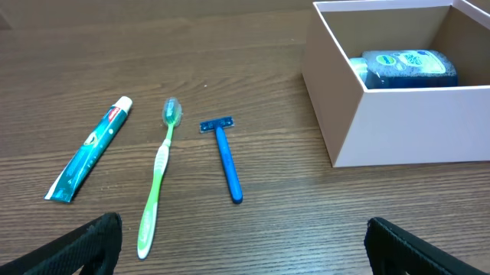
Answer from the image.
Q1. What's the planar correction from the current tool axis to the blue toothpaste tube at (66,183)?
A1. The gripper should go 181 mm to the left and 78 mm down.

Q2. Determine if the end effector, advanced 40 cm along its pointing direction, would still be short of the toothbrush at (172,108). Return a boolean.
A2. false

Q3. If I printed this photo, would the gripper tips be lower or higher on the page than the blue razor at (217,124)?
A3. The gripper tips are lower in the photo.

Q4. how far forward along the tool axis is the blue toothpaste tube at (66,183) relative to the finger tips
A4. 131 mm or so.

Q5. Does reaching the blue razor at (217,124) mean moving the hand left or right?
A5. I'm going with left.

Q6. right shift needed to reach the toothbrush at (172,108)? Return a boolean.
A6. false

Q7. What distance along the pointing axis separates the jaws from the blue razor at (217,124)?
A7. Approx. 209 mm.

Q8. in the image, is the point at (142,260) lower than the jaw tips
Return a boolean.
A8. True.

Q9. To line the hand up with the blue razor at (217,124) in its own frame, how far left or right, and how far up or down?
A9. The sideways and vertical offset from the gripper's axis to the blue razor at (217,124) is 37 mm to the left and 46 mm down.

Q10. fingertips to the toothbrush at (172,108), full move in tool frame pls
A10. Using the gripper's own axes, the move from the fingertips to the toothbrush at (172,108) is 92 mm to the left, 29 mm down and 221 mm forward.

